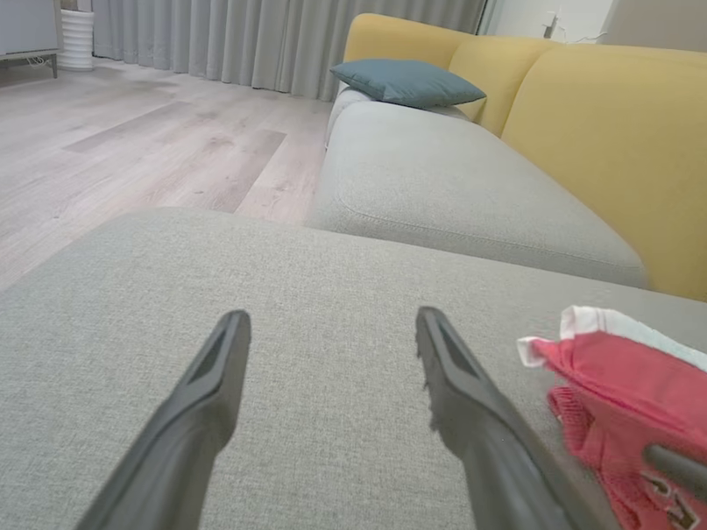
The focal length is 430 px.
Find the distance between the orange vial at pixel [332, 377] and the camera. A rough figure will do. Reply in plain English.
I don't see any orange vial in this image.
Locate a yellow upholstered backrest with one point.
[690, 171]
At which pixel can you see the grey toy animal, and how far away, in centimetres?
This image doesn't seem to have a grey toy animal in it.
